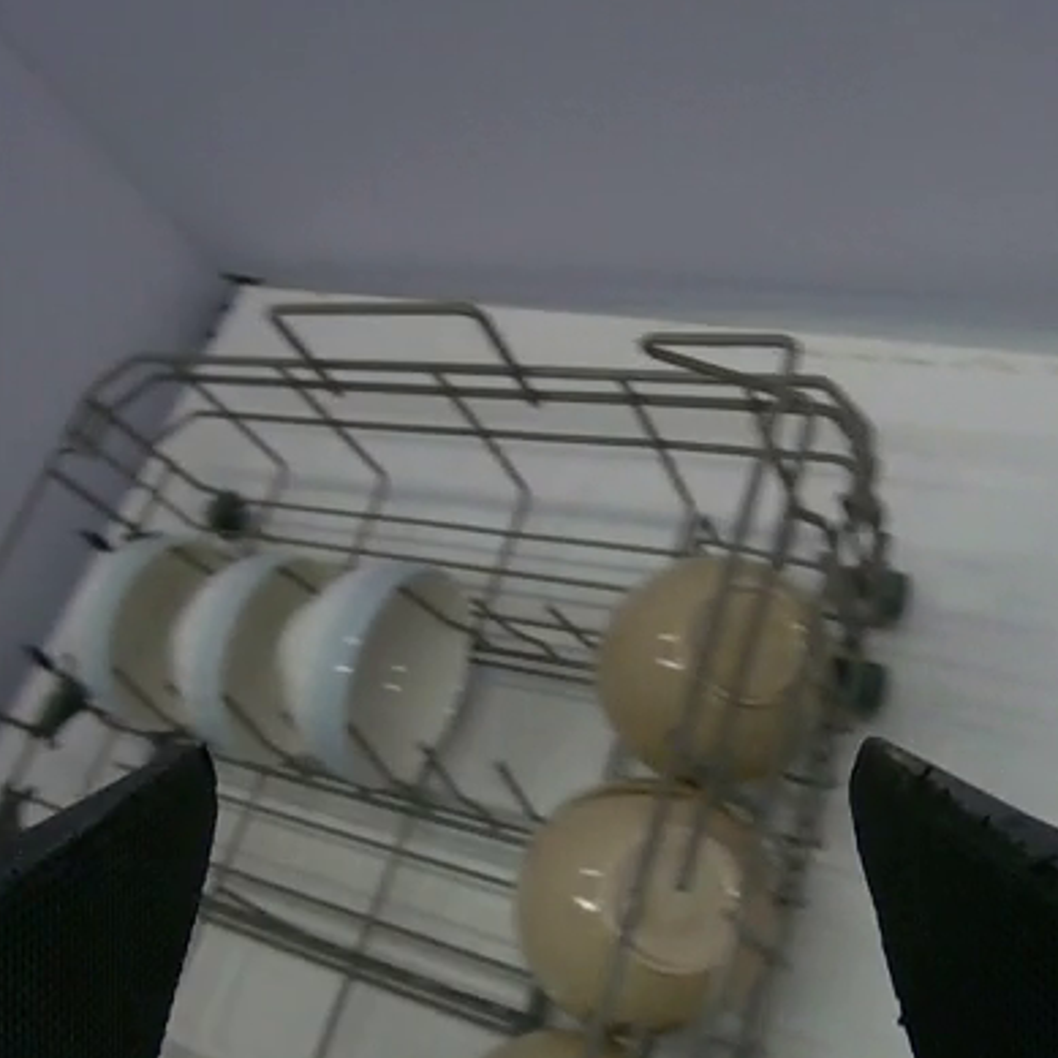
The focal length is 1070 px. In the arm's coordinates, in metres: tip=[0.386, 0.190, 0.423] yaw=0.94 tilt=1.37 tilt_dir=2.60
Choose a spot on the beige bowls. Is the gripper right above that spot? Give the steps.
Beige bowls: at (637, 904)
Going straight down, the gripper lands at: (889, 1032)
Error right in the image ≈ -0.077 m
Error up in the image ≈ 0.040 m
Image right, in the arm's axes = (cos(yaw), sin(yaw)) = (cos(0.94), sin(0.94)) = (0.590, 0.808)
Image up, in the arm's axes = (-sin(yaw), cos(yaw)) = (-0.808, 0.590)
Move = error right * image right + error up * image up = -0.077 * (0.590, 0.808) + 0.040 * (-0.808, 0.590) = (-0.078, -0.039) m
Target = tip + move = (0.386, 0.190) + (-0.078, -0.039) = (0.308, 0.151) m
Length of the move = sqrt((-0.078)^2 + (-0.039)^2) = 0.087 m
Lined up (within 0.02 m)? 0.087 >= 0.02, so no
